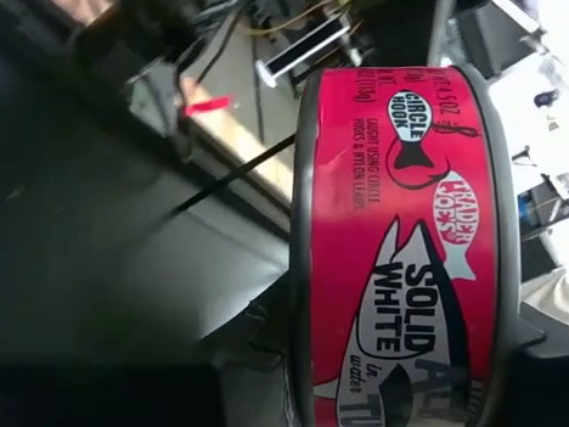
For the arm to point straight at the red-labelled can, its up/down shift in the gripper's own frame is 3cm up.
